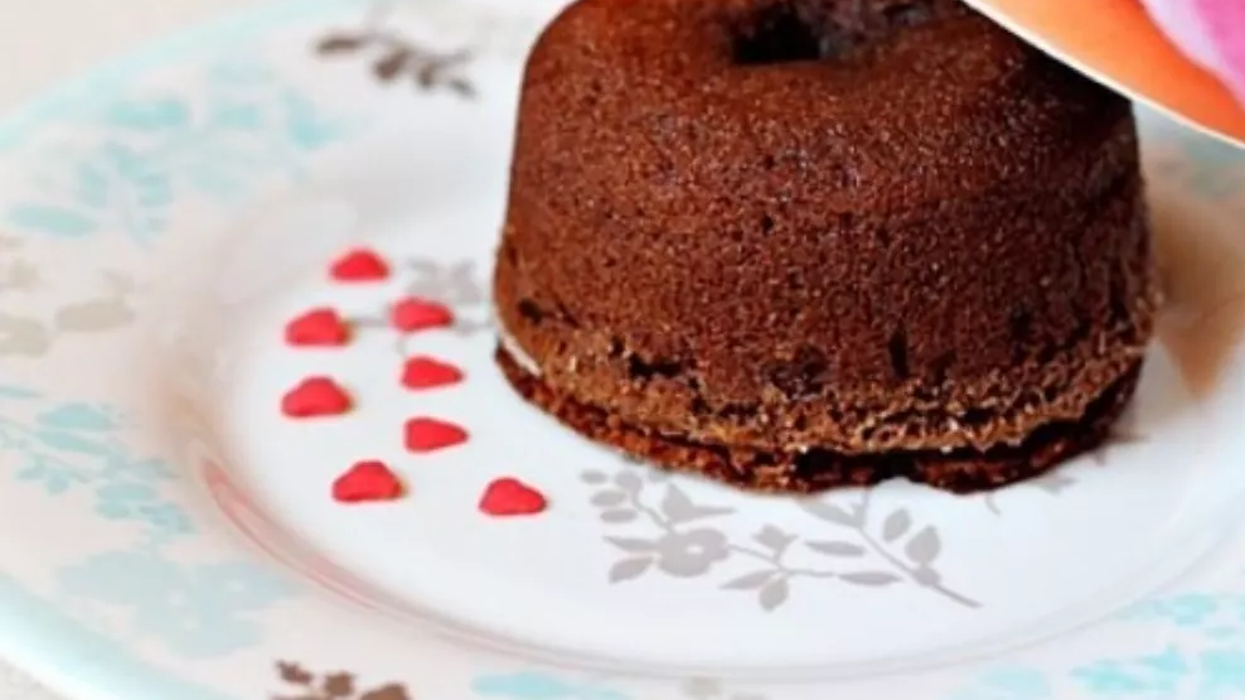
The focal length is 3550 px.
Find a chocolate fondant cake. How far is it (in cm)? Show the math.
Position in the image: (818, 228)
Opposite edges: (514, 155), (1149, 305)
Size in the image = sqrt((1149 - 514)**2 + (305 - 155)**2) = 652 px
Real size ~ 7.8 cm
Depth = focal length * real size / size in the image = 3550 * 7.8 / 652 = 42.5 cm
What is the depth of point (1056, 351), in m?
0.428
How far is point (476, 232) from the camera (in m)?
0.490
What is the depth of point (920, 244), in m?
0.415
